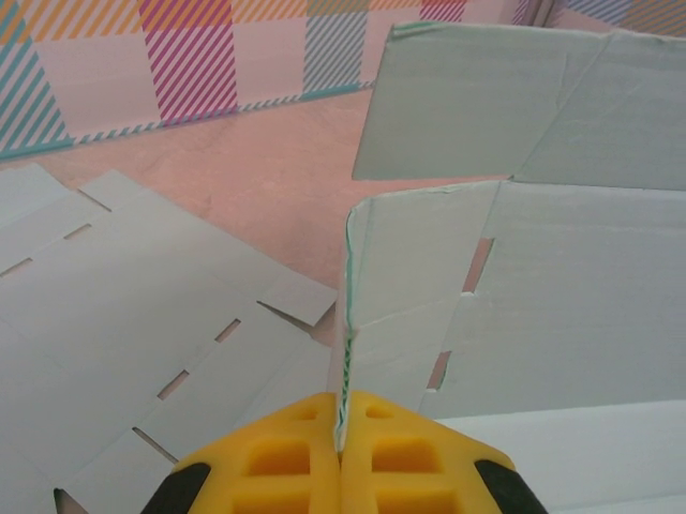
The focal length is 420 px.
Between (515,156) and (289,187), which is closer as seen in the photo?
(515,156)

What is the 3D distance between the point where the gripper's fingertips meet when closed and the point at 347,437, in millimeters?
23

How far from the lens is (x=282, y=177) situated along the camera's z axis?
383 millimetres

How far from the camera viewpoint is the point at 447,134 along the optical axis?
85 mm

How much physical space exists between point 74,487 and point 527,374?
208mm

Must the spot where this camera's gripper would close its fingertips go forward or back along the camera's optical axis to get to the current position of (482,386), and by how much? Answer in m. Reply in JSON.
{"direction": "forward", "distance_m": 0.051}

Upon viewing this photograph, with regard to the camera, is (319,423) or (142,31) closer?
(319,423)

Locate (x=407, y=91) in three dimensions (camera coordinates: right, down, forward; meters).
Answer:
(0.013, -0.031, 0.078)

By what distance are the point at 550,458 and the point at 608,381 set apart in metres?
0.04

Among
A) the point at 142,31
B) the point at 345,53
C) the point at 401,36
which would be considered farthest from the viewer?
the point at 345,53

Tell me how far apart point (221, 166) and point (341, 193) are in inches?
4.44

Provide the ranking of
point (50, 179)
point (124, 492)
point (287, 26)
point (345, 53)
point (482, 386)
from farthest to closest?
point (345, 53) > point (287, 26) > point (50, 179) > point (124, 492) > point (482, 386)

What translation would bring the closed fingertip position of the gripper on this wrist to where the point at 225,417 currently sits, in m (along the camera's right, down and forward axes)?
(-0.061, 0.051, 0.135)

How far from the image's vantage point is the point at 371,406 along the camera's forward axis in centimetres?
8.3

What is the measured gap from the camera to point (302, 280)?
0.30 m

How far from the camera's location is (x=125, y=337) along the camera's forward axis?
0.830 ft

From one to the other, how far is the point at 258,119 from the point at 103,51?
0.495 feet

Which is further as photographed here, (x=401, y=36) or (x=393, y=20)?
(x=393, y=20)

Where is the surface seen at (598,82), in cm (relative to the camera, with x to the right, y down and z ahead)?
(5.0, -3.4, 7.9)

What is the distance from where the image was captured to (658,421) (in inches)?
7.06

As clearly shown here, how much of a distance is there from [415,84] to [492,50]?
0.01m

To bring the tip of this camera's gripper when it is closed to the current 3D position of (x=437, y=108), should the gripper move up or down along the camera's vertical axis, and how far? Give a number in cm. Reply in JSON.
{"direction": "up", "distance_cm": 6.4}

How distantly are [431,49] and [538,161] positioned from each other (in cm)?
3.7

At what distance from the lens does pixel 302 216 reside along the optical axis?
0.35 metres

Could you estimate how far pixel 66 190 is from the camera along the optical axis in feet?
1.10

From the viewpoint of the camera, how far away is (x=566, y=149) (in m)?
0.09

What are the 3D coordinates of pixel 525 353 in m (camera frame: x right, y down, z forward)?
(0.061, 0.031, 0.135)
